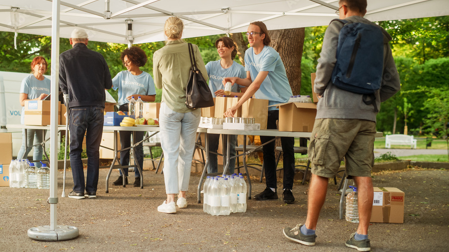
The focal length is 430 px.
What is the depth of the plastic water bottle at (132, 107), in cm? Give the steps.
Edges: (132, 96), (131, 116)
Physical size ≈ 28.7 cm
Apparent size = √((132 - 131)² + (116 - 96)²) = 20 px
Distance from the camera = focal length × physical size / apparent size = 430 × 28.7 / 20 = 617.0 cm
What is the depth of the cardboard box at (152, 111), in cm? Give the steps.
Edges: (142, 110), (159, 110)
Physical size ≈ 22.6 cm
Apparent size = 159 - 142 = 17 px
Distance from the camera = focal length × physical size / apparent size = 430 × 22.6 / 17 = 571.6 cm
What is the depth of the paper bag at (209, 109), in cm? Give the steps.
Edges: (213, 97), (213, 116)
Physical size ≈ 24.8 cm
Apparent size = 116 - 97 = 19 px
Distance from the camera = focal length × physical size / apparent size = 430 × 24.8 / 19 = 561.3 cm
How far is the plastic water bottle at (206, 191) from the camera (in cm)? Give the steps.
Edges: (207, 176), (203, 211)
Physical size ≈ 36.2 cm
Apparent size = √((207 - 203)² + (211 - 176)²) = 35 px
Distance from the camera = focal length × physical size / apparent size = 430 × 36.2 / 35 = 444.7 cm
